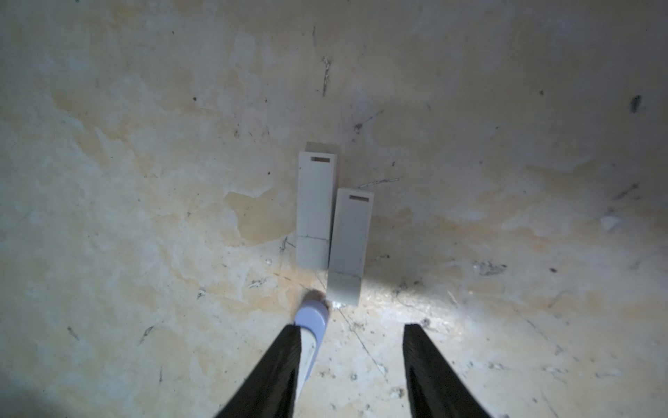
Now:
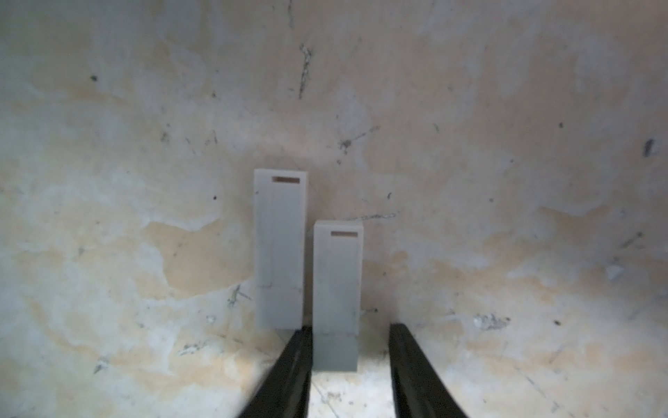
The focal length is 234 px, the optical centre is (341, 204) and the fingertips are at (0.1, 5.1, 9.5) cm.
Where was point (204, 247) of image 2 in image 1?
[263, 209]
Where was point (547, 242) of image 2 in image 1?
[537, 197]
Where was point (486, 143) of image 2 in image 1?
[472, 115]
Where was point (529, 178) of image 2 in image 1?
[514, 141]
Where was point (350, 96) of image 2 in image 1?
[359, 90]
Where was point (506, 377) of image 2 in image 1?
[506, 319]
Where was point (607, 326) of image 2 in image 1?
[607, 275]
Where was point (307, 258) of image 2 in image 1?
[332, 216]
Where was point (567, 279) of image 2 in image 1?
[560, 230]
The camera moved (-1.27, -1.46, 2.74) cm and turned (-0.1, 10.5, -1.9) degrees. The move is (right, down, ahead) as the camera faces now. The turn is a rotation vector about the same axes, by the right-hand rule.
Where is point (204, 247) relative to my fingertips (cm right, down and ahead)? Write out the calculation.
In image 1: (263, 209)
Lens distortion: small
Without the rotation = (263, 209) rotated by (0.1, -10.5, 1.9) degrees = (212, 205)
Shift in y = 205 - 247 = -42 px
Pixels from centre = 205 - 204 = 1 px
Depth = (focal length × move down - pixels from centre × move ahead) / shift = (234 × (-1.46) - 1 × 2.74) / (-42) = (-341.64 - 2.74) / (-42) = -344.38 / (-42) = 8.2 cm
Right of the camera = (x - centre x) × depth / focal length = (204 - 341) × 8.2 / 234 = -4.8 cm
Down from the camera = (y - centre y) × depth / focal length = (247 - 204) × 8.2 / 234 = 1.5 cm
From the fingertips = (right, down, depth) - fingertips = (-4.8, 1.5, 8.2) - (0.1, 5.1, 9.5) = (-4.9, -3.6, -1.3) cm
If I closed now, would that point be between the fingertips? no
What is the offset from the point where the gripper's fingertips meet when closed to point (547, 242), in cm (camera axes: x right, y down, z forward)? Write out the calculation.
In image 1: (537, 197)
Lens distortion: small
Without the rotation = (537, 197) rotated by (0.1, -10.5, 1.9) degrees = (473, 203)
Shift in x = 473 - 547 = -74 px
Pixels from centre = 473 - 341 = 132 px
Depth = (focal length × move right - pixels from centre × move ahead) / shift = (234 × (-1.27) - 132 × 2.74) / (-74) = (-297.18 - 361.68) / (-74) = -658.86 / (-74) = 8.9 cm
Right of the camera ≈ 7.8 cm
Down from the camera ≈ 1.3 cm
From the fingertips = (right, down, depth) - fingertips = (7.8, 1.3, 8.9) - (0.1, 5.1, 9.5) = (7.7, -3.8, -0.6) cm
If I closed now, would that point be between the fingertips? no
